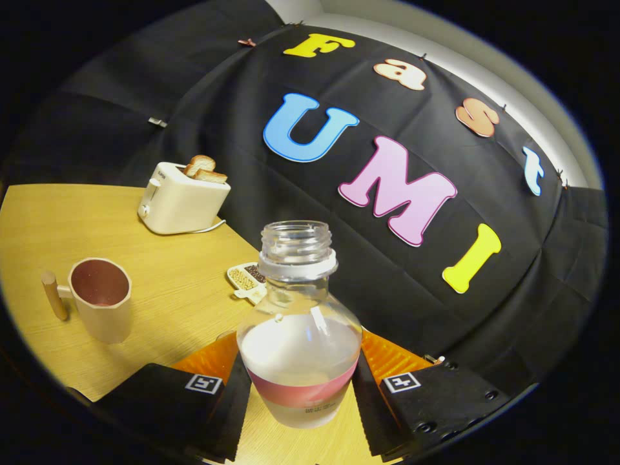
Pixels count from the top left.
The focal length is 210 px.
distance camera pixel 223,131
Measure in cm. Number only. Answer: 73.6
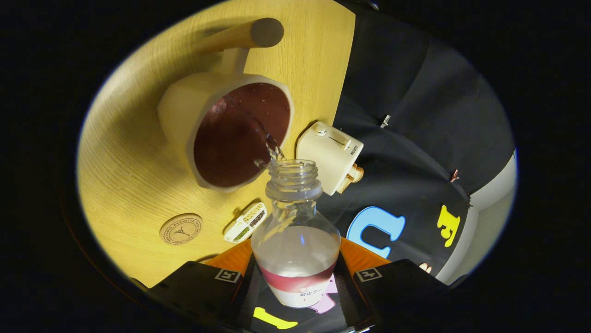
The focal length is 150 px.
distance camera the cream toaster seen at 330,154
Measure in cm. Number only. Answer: 35.5
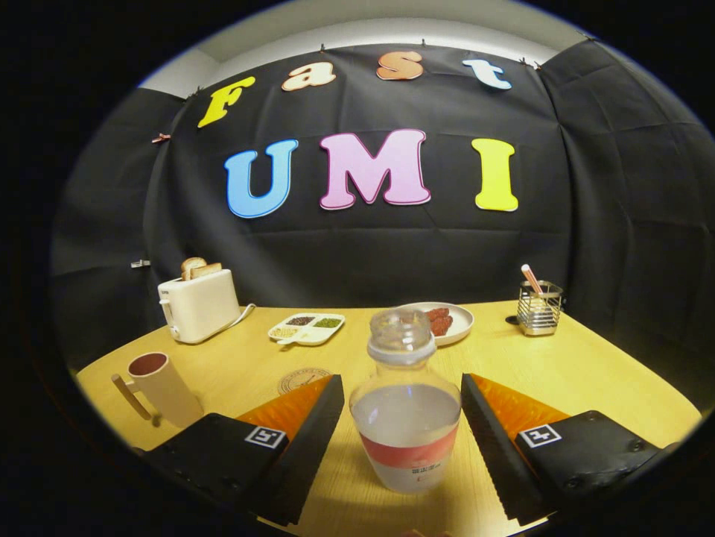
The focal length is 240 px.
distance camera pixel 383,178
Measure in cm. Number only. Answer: 69.2
